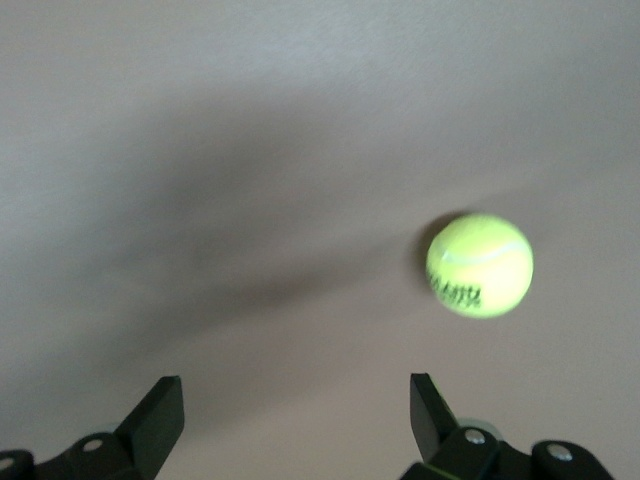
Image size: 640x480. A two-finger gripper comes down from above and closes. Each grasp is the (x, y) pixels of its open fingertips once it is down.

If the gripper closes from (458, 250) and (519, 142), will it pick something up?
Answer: No

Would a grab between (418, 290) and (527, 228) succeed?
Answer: Yes

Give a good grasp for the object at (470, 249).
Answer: [[426, 304], [519, 212]]

